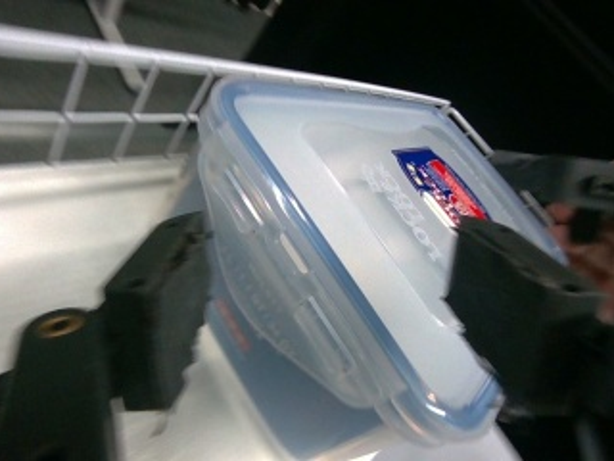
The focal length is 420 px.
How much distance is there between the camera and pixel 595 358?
7.0cm

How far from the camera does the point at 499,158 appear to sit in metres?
0.276

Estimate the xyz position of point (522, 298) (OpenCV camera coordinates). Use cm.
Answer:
(4.1, 1.3, 8.0)

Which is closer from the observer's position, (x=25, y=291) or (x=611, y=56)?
(x=25, y=291)

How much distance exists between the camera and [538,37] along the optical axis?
1006 millimetres

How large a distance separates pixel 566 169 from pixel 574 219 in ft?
0.328

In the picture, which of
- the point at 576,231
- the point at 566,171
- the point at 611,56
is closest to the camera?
the point at 566,171

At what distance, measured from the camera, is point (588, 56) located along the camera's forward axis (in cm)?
94.7

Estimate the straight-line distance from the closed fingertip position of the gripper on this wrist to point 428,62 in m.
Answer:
1.174

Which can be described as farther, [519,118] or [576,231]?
[519,118]

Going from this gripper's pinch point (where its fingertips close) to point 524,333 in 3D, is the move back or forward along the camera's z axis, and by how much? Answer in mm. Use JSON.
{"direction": "back", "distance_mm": 35}

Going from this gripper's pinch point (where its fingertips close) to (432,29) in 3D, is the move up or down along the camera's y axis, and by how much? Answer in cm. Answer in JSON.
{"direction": "up", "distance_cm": 54.1}

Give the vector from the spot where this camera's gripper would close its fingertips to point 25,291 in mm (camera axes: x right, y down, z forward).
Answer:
(-214, 37, 186)

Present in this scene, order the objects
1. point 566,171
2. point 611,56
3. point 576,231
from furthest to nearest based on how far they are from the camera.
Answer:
point 611,56 > point 576,231 > point 566,171

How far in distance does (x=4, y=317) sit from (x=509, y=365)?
32.3cm

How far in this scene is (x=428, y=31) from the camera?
3.668 ft

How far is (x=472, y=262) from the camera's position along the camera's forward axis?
9.7 centimetres

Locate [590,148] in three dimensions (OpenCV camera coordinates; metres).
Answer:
(0.652, -0.188, 0.978)

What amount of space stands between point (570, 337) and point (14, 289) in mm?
343

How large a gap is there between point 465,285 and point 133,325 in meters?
0.076

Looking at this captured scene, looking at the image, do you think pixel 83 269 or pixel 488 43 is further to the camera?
pixel 488 43

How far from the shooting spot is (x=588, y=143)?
3.209 ft

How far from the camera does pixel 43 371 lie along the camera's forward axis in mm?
61

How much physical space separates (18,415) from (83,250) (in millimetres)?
324

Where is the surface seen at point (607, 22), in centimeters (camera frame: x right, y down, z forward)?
(67.1, -46.6, 95.1)

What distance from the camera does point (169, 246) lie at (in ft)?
0.315

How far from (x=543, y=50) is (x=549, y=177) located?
97.9 cm
